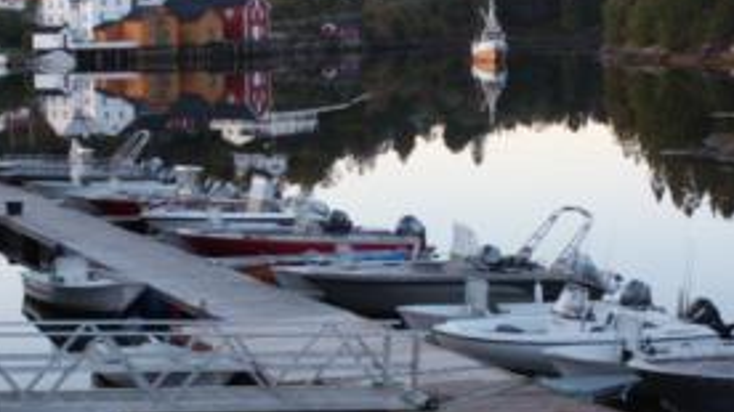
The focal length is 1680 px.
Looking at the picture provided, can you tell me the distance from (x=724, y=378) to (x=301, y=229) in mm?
13942

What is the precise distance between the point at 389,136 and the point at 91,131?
12.9 metres

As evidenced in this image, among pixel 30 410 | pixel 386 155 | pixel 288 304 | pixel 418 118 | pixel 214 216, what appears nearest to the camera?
pixel 30 410

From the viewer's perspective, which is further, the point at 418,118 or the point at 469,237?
the point at 418,118

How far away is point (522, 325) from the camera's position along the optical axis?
883 inches

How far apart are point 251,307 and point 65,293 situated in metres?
4.12

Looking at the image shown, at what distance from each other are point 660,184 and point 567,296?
93.6 feet

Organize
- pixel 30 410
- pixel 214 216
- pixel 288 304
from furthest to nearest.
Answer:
pixel 214 216 → pixel 288 304 → pixel 30 410

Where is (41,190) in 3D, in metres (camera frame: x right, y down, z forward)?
(-8.45, -0.41, 43.58)

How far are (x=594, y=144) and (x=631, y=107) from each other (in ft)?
55.6

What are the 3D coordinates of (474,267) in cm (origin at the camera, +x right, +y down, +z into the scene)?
(183, 104, 2858)

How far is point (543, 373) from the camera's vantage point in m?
22.0

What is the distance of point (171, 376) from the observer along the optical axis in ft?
65.9

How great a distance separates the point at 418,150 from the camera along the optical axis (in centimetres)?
6296

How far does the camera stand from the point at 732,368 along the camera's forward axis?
21020 mm

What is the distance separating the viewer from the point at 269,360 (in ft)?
69.4

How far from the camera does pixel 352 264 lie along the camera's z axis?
29.3m

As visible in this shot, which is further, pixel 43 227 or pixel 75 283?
pixel 43 227

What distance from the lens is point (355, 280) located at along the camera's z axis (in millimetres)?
28050

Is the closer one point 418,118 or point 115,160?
point 115,160

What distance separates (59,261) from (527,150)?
35.5 meters

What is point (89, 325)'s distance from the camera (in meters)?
18.8

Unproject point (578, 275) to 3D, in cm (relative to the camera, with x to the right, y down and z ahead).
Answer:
(353, 116, 2811)
